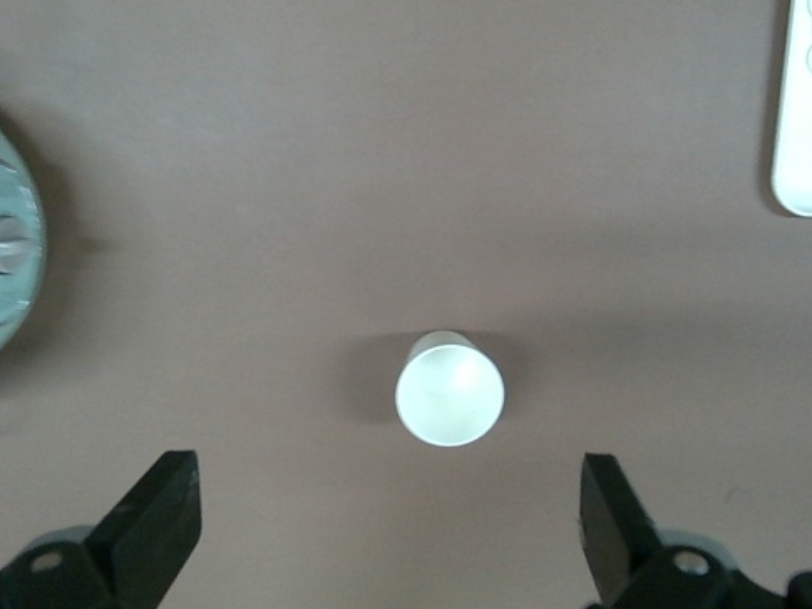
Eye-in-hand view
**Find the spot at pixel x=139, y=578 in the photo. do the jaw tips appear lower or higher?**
higher

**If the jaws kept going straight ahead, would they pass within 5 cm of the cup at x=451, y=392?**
no

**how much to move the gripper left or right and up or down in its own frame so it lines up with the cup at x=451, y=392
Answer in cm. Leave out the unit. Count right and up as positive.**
(2.5, -7.2)

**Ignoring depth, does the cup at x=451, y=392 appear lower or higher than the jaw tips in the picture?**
higher

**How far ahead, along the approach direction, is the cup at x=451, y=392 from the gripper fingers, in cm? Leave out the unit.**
30.0

